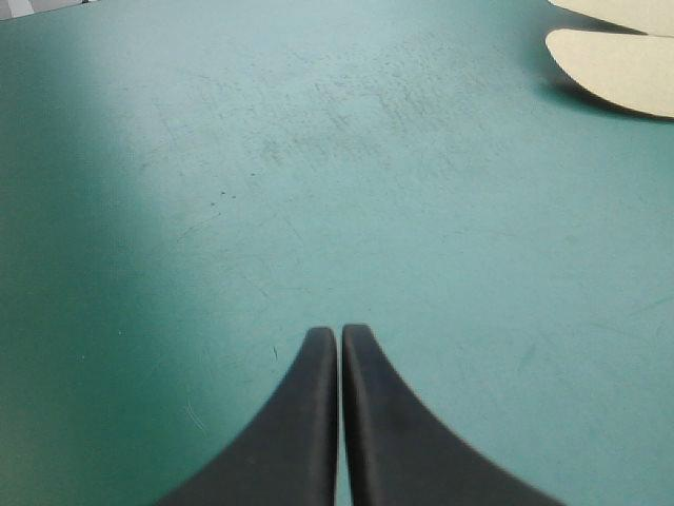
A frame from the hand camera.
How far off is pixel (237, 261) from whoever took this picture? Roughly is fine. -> 36 centimetres.
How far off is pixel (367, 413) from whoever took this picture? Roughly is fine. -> 8 centimetres.
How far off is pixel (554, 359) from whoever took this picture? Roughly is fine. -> 30 centimetres.
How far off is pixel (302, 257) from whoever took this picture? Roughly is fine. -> 36 centimetres.
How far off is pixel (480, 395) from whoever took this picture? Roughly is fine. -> 29 centimetres.
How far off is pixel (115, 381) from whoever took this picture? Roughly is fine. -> 30 centimetres.
